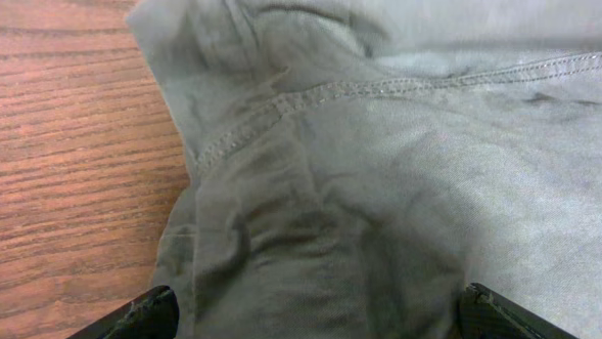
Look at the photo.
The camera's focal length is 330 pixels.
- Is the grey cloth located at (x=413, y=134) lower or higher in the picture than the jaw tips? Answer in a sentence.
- The grey cloth located at (x=413, y=134) is higher in the picture.
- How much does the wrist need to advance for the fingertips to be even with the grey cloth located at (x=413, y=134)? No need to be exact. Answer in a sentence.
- Depth-wise, along the approach, the grey cloth located at (x=413, y=134) lies in front of the fingers by 5 centimeters.
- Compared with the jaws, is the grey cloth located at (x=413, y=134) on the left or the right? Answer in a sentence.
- Compared with the jaws, the grey cloth located at (x=413, y=134) is off to the right.
